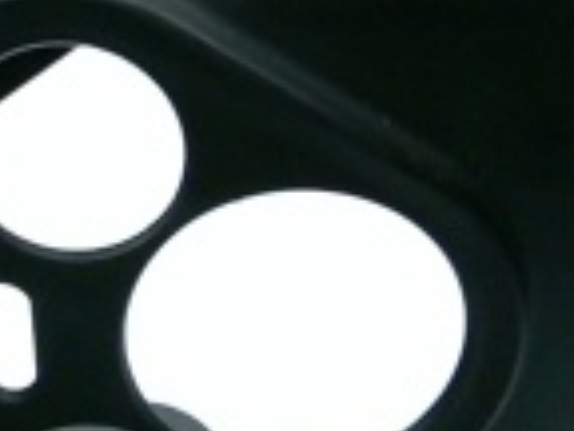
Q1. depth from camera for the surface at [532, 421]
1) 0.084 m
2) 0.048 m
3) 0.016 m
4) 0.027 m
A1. 1) 0.084 m

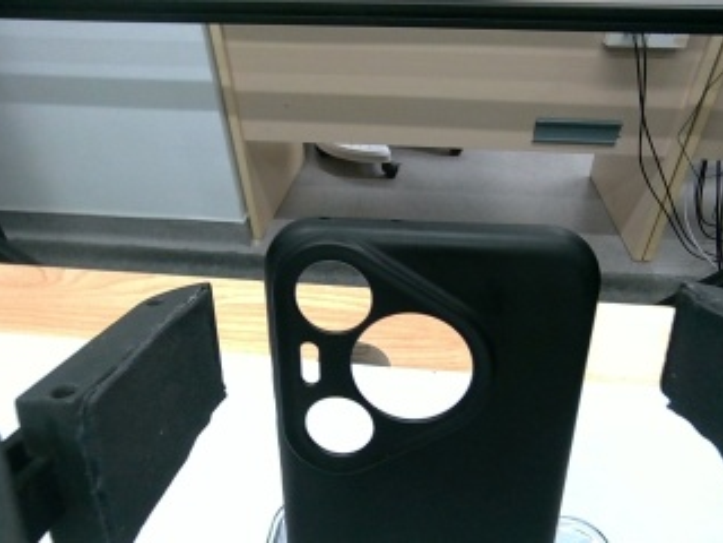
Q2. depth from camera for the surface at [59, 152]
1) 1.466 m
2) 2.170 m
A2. 1) 1.466 m

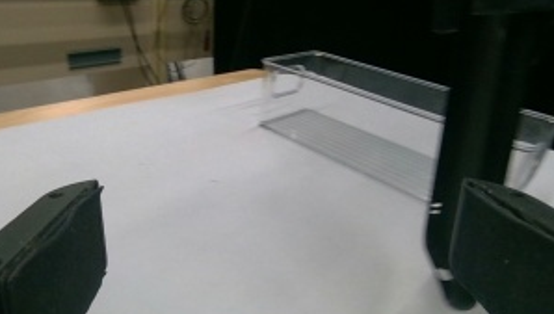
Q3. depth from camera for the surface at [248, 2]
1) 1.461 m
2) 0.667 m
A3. 1) 1.461 m

